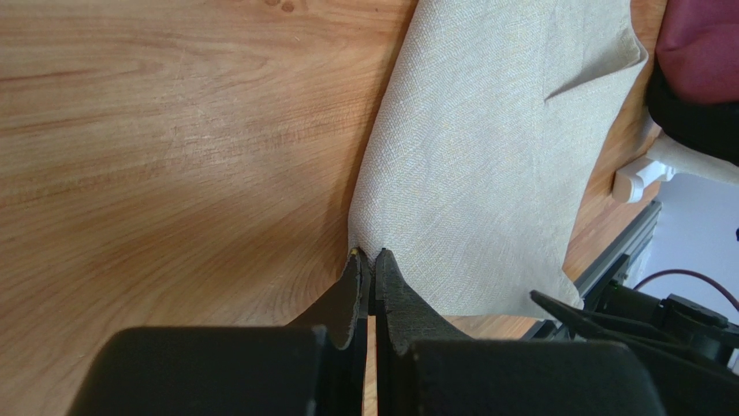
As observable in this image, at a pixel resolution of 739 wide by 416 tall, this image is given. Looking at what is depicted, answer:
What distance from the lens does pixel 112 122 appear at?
89 mm

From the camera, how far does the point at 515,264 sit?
24.6 cm

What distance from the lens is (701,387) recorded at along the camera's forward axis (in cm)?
15.9

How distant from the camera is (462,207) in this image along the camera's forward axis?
0.192m

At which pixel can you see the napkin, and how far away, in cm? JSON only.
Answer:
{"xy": [485, 164], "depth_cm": 19.9}

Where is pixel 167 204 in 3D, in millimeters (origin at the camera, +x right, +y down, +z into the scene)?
(-57, -2, 102)

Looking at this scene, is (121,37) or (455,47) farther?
(455,47)

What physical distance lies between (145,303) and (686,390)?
0.707ft

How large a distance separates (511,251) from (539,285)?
0.055 meters

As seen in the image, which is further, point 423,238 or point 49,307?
point 423,238

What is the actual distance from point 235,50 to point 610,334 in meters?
0.213

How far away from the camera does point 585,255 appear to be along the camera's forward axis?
425 mm

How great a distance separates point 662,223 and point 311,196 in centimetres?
81.1

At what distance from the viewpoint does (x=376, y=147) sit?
143mm

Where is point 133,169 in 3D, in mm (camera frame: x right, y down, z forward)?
(-61, -11, 94)

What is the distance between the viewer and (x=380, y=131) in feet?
0.469

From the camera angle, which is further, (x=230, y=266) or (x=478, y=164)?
(x=478, y=164)

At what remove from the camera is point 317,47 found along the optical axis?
120 mm
